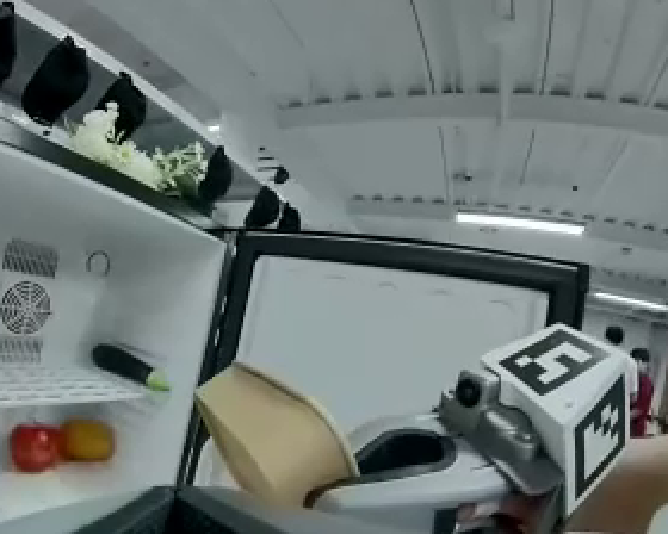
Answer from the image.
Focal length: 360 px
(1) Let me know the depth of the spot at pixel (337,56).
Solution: 95.2 inches.
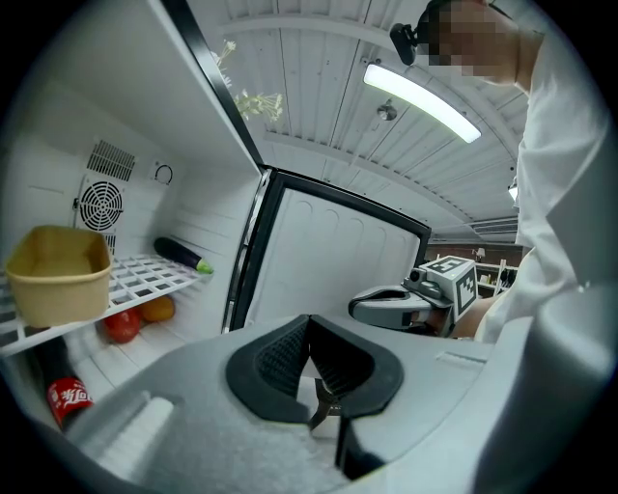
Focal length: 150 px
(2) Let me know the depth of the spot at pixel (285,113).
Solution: 69.9 inches.
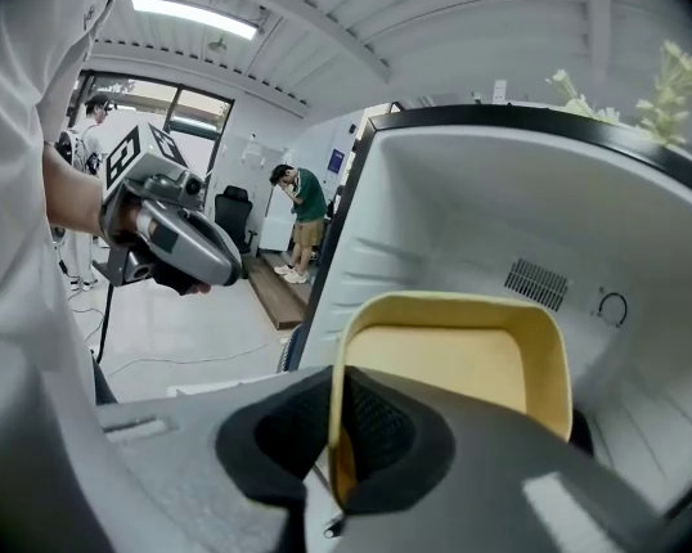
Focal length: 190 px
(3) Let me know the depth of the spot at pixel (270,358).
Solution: 56.7 inches.
